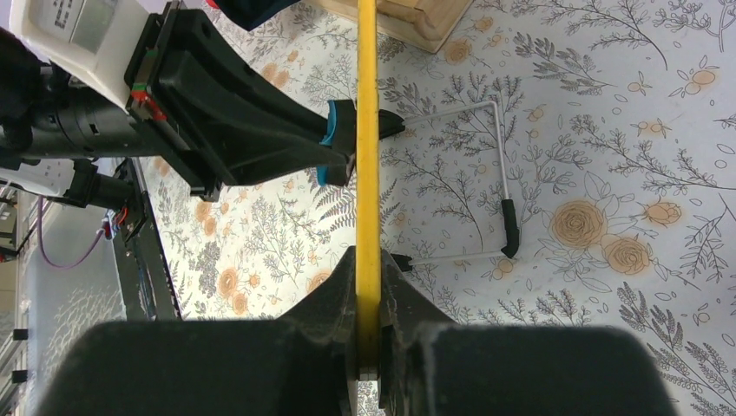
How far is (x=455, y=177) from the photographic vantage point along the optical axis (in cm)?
36.3

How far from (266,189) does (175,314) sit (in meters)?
0.243

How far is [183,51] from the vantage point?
0.615 feet

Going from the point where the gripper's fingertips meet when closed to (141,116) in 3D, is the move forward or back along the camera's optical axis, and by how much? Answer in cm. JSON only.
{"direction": "forward", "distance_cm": 3.8}

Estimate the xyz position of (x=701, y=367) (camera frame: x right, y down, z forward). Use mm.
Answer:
(211, 99, 238)

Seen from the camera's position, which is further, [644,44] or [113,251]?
[113,251]

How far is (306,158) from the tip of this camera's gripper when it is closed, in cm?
13.2

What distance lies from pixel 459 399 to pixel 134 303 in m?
0.740

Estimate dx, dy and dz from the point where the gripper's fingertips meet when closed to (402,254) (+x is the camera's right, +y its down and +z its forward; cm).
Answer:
(3.1, 2.4, 22.6)

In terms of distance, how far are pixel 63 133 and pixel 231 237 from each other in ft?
1.076

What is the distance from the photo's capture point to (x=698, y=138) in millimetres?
267

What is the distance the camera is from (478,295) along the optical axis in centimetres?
32.5

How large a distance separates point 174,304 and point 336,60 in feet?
1.425

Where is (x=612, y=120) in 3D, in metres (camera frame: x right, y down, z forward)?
(0.194, -0.075, 0.301)

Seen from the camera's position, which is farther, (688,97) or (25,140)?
(688,97)

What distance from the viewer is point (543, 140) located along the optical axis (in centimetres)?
32.6

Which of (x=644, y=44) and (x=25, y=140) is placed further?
(x=644, y=44)

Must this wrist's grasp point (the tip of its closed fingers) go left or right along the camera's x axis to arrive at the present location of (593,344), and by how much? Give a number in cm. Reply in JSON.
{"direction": "right", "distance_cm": 2.0}

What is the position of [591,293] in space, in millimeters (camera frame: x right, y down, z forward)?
(165, 60, 280)

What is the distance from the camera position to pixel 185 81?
0.184 metres

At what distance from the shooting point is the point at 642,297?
263mm

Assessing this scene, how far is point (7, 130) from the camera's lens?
207 mm

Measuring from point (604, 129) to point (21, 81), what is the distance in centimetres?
38.5

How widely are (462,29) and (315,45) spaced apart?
22.8cm

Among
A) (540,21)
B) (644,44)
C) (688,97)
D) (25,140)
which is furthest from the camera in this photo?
(540,21)

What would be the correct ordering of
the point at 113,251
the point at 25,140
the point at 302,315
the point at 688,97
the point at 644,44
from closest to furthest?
the point at 302,315 < the point at 25,140 < the point at 688,97 < the point at 644,44 < the point at 113,251

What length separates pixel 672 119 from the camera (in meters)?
0.278
